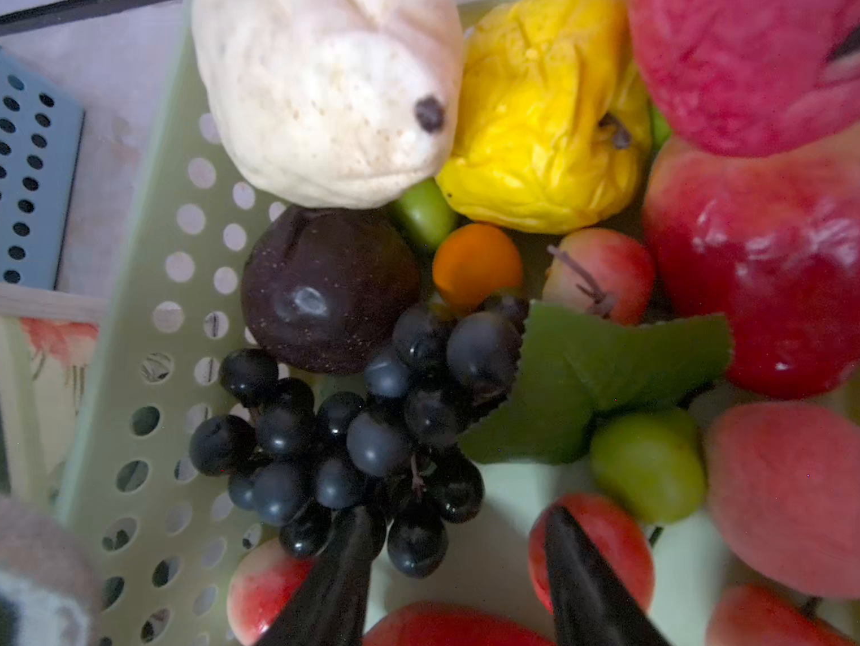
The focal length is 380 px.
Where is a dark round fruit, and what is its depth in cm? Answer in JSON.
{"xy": [329, 291], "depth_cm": 11.1}
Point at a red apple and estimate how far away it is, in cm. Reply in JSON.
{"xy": [786, 255], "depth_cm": 8.6}
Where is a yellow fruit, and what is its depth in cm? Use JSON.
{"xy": [541, 125], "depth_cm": 9.4}
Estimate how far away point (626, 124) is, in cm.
10.1
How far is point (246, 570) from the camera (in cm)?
13.5
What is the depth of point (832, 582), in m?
0.085
